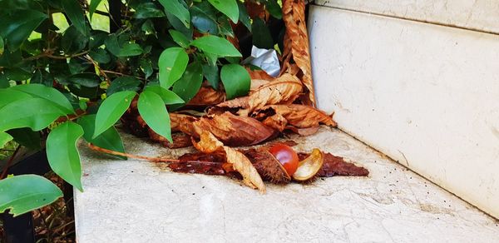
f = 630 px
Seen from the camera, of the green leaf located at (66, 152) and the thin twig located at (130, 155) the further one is the thin twig.
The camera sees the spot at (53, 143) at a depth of 589 mm.
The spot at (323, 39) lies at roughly 853 mm from the camera.
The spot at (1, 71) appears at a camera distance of 691 mm.
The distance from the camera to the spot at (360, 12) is 782 mm.
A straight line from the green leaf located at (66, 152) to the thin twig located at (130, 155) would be 120 mm long.
